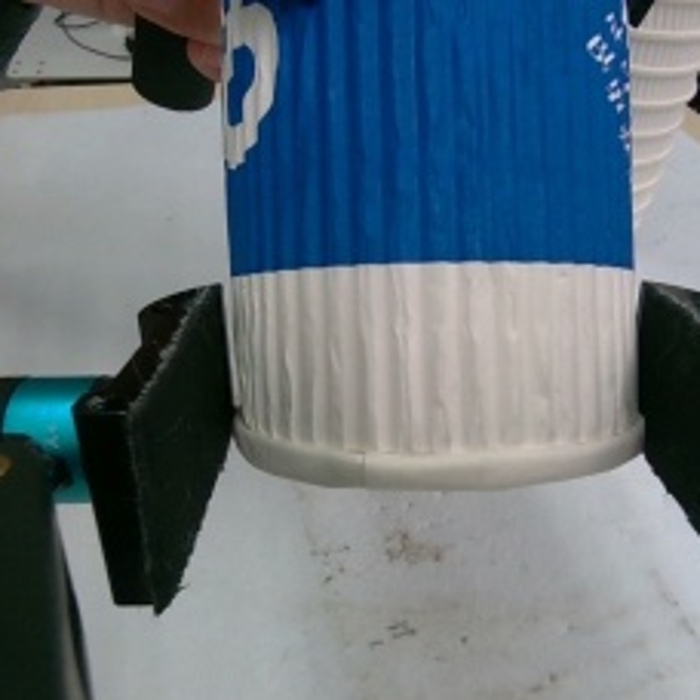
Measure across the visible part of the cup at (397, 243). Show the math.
Physical size ≈ 5.6 cm
Opposite edges: (230, 247), (629, 238)
Size in pixels = √((629 - 230)² + (247 - 238)²) = 399 px
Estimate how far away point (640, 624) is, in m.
0.232
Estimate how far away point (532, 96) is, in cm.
8.4
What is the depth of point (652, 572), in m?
0.246
